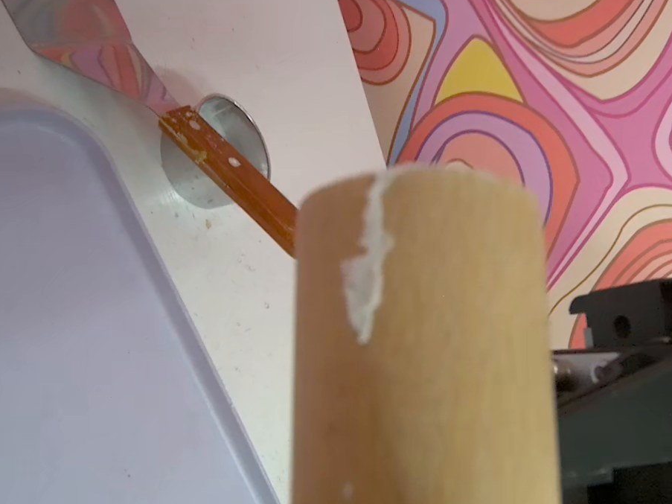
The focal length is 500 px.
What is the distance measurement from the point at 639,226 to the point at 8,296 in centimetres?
59.4

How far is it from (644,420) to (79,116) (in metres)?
0.327

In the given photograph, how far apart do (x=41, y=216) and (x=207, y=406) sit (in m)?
0.144

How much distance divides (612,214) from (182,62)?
1.590ft

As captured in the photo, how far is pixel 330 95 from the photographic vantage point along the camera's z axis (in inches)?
22.03

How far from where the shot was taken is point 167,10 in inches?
15.70

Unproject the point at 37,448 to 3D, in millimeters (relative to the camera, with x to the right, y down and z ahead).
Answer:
(-141, 90, 269)

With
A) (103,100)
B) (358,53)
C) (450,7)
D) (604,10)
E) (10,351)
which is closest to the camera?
(10,351)

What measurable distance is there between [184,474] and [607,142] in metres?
0.533

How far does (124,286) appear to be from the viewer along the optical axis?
32.3cm

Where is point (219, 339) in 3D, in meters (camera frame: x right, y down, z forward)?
(-0.078, 0.058, 0.370)

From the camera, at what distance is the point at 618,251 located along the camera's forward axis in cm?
57.2

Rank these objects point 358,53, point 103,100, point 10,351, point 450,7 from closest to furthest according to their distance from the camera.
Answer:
point 10,351 < point 103,100 < point 450,7 < point 358,53

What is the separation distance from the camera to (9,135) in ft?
0.953

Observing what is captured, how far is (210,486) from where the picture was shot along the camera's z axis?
1.114ft

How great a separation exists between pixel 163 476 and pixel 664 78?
58.7 cm

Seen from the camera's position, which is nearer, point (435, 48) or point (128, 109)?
point (128, 109)

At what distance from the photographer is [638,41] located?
0.513 m

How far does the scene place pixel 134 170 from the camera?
13.58 inches

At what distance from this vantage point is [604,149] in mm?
554

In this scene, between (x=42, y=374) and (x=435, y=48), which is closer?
(x=42, y=374)

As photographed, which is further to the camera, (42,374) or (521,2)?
(521,2)

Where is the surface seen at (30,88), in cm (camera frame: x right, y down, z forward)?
(-15.9, -8.1, 30.6)
